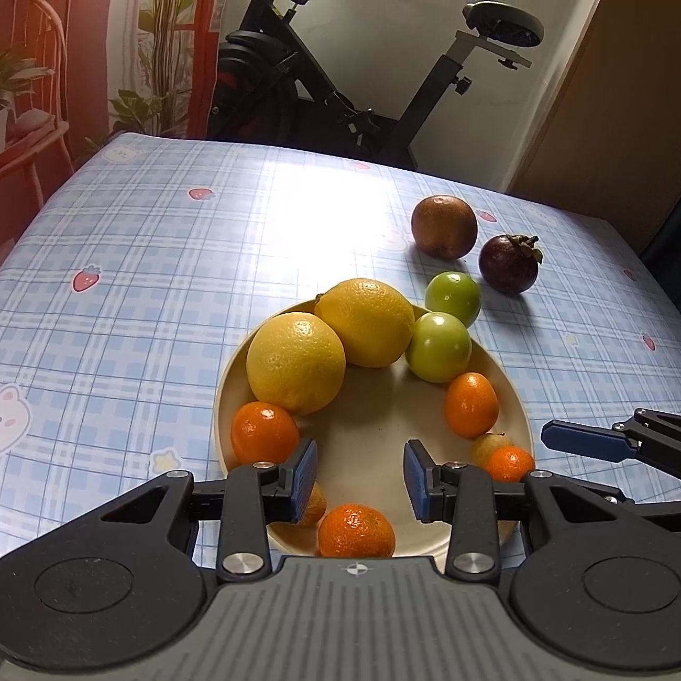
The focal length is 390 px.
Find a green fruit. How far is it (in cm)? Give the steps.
Location: (451, 292)
Edges: (429, 283), (480, 307)
Span in pixels = √((480 - 429)² + (307 - 283)²) = 56 px
Real span ≈ 4.5 cm
Depth = focal length × real span / span in pixels = 390 × 4.5 / 56 = 31.3 cm
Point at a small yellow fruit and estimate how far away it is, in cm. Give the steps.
Location: (294, 355)
Edges: (251, 342), (342, 382)
Span in pixels = √((342 - 251)² + (382 - 342)²) = 99 px
Real span ≈ 5.4 cm
Depth = focal length × real span / span in pixels = 390 × 5.4 / 99 = 21.3 cm
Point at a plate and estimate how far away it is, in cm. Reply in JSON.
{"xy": [379, 410], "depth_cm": 25.0}
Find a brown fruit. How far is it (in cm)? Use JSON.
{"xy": [443, 223], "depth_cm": 34.1}
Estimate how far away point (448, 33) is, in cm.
90.4
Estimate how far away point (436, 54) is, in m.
0.97
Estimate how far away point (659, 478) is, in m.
0.27
